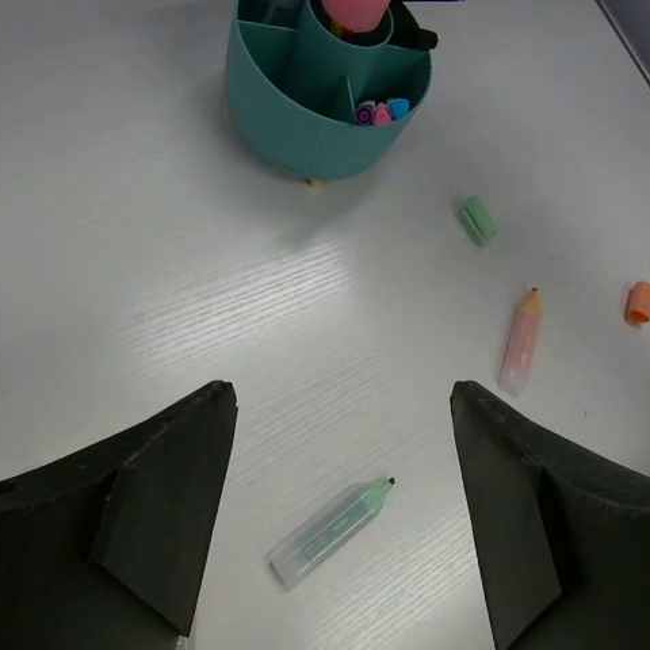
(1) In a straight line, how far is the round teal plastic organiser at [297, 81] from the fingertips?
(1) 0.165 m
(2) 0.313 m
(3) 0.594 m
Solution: 2
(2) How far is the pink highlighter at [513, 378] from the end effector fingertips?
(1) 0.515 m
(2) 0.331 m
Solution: 2
